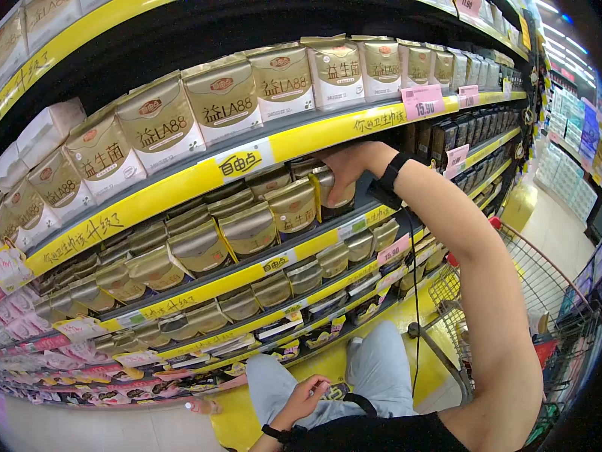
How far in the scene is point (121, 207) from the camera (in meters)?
0.243

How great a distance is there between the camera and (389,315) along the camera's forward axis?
119.5cm

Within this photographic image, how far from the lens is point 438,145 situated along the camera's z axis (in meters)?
0.569

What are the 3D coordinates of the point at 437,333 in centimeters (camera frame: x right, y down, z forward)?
(72.7, 55.9, 95.7)

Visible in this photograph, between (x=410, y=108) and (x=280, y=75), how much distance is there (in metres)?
0.255

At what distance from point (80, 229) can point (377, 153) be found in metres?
0.486

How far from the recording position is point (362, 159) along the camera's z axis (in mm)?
379

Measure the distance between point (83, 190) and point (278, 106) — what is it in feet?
1.031

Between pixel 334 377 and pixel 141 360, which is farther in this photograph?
pixel 334 377

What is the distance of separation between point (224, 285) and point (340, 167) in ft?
1.072

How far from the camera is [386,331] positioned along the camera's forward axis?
2.047ft

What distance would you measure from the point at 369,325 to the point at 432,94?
1.005 m

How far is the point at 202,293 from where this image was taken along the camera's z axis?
43.0 cm

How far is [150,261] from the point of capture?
32.2 cm

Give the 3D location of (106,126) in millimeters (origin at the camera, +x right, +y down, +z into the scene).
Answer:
(-234, -121, 186)

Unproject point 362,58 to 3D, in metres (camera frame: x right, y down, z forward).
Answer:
(0.110, -0.271, 0.297)

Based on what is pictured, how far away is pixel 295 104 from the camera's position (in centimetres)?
31.2

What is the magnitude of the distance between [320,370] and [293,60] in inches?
51.10

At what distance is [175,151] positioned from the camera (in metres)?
0.258
